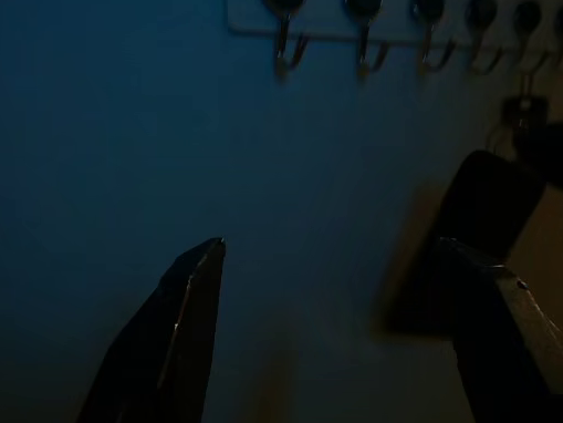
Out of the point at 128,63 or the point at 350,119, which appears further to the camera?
the point at 350,119

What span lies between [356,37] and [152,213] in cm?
12.8

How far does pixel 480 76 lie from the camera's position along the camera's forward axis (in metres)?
0.253

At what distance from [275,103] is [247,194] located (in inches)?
1.71

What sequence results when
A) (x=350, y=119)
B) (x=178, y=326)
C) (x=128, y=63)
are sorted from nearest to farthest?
(x=178, y=326) → (x=128, y=63) → (x=350, y=119)

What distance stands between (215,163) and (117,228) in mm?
48

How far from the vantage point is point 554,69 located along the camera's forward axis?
0.922 ft

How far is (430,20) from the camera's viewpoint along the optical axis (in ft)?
0.748

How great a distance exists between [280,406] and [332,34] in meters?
0.191

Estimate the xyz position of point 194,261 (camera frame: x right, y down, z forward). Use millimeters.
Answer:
(-18, 11, 94)

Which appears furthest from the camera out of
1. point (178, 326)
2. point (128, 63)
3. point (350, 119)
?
point (350, 119)

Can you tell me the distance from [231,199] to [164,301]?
0.392 ft

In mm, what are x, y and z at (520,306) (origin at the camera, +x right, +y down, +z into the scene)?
(42, 17, 76)

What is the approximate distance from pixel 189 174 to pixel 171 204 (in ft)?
0.048

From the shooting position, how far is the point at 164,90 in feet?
0.585

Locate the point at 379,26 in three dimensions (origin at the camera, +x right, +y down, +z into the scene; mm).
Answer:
(49, -93, 216)

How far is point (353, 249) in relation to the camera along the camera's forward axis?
23.9cm

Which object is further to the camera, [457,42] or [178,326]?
[457,42]

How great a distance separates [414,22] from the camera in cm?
22.5

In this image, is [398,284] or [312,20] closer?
[312,20]

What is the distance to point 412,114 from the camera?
0.776ft

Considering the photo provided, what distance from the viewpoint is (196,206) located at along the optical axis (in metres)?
0.194

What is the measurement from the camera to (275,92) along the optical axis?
19.9 centimetres
